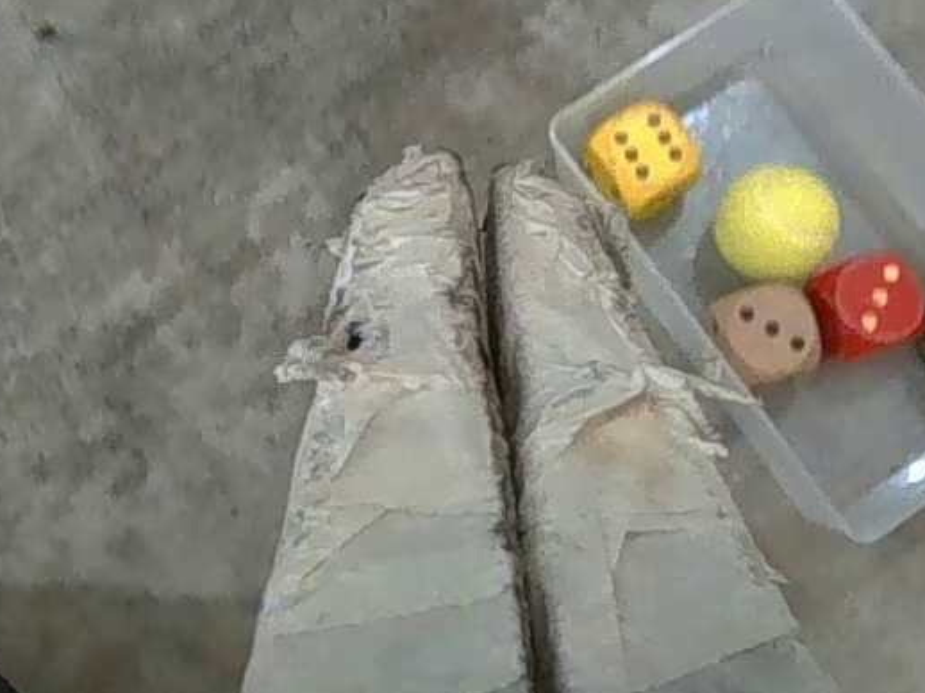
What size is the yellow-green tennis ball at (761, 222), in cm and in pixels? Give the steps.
True span ≈ 6.3 cm
Edges: (717, 221), (840, 226)
Span in pixels = √((840 - 717)² + (226 - 221)²) = 123 px
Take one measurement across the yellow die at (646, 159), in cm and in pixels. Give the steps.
True span ≈ 5.8 cm
Edges: (607, 120), (681, 194)
Span in pixels = √((681 - 607)² + (194 - 120)²) = 105 px
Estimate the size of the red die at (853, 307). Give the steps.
True span ≈ 5.6 cm
Edges: (818, 319), (920, 287)
Span in pixels = √((920 - 818)² + (319 - 287)²) = 107 px
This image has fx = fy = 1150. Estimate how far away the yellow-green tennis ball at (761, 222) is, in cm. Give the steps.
Depth = focal length × true span / span in pixels = 1150 × 6.3 / 123 = 58.9 cm
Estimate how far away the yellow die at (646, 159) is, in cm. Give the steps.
Depth = focal length × true span / span in pixels = 1150 × 5.8 / 105 = 63.5 cm
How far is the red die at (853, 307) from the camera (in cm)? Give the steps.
Depth = focal length × true span / span in pixels = 1150 × 5.6 / 107 = 60.2 cm
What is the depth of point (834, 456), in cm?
63.2
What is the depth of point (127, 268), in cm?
68.6
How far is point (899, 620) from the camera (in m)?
0.614
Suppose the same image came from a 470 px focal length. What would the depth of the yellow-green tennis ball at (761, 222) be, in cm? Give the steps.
Depth = focal length × true span / span in pixels = 470 × 6.3 / 123 = 24.1 cm
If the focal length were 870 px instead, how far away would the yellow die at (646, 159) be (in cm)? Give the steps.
Depth = focal length × true span / span in pixels = 870 × 5.8 / 105 = 48.1 cm
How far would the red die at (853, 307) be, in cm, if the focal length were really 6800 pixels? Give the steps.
Depth = focal length × true span / span in pixels = 6800 × 5.6 / 107 = 355.9 cm
